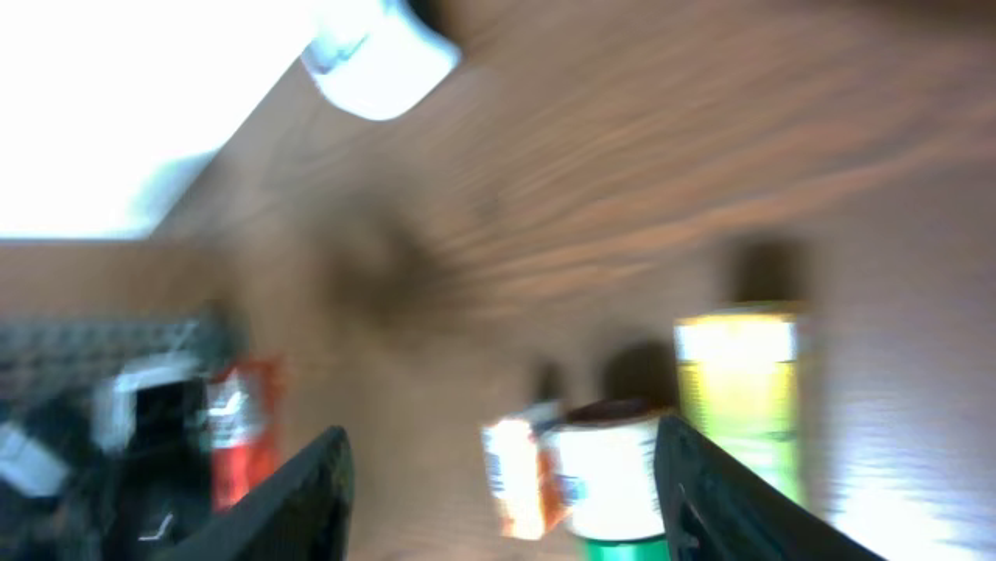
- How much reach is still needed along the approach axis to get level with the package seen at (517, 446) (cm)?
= 17.3
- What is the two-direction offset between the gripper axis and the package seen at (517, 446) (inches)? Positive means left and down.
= (-0.6, 6.2)
